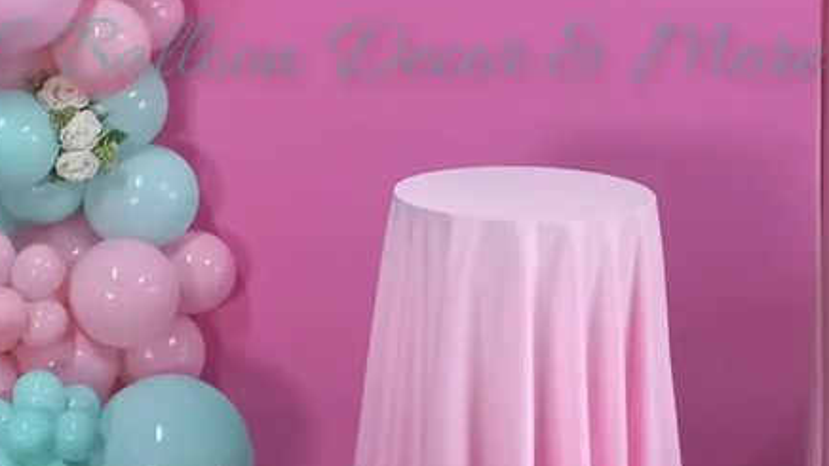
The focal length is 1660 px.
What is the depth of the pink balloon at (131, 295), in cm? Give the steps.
Endpoints: (67, 295), (180, 295)
Physical size ~ 19.3 cm
Apparent size = 180 - 67 = 113 px
Depth = focal length * physical size / apparent size = 1660 * 19.3 / 113 = 283.5 cm
